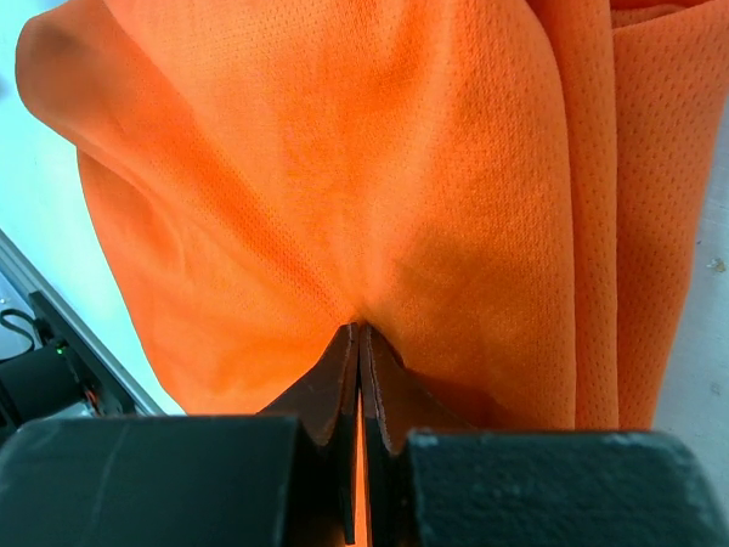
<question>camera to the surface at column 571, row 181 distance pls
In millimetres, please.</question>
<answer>Roughly 89 millimetres from the viewpoint.</answer>
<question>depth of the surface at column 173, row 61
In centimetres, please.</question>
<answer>About 13.4 centimetres.</answer>
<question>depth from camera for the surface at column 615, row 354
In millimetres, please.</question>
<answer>Looks like 96 millimetres.</answer>
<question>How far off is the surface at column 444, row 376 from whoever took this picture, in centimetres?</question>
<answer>11.3 centimetres or so.</answer>
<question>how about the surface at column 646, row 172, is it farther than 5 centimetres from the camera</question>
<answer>Yes.</answer>
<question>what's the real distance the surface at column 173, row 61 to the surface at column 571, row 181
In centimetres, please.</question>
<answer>The distance is about 11.2 centimetres.</answer>
